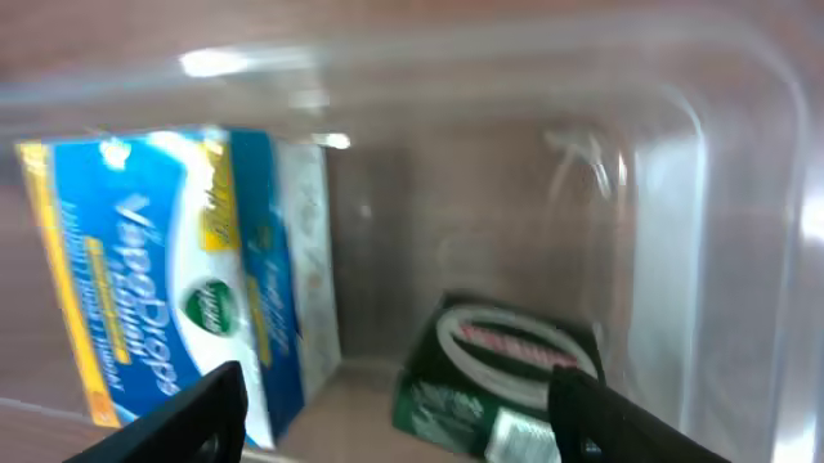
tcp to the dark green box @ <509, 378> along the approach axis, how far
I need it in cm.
Approx. 3 centimeters.
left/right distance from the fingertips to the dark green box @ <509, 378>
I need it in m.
0.03 meters right.
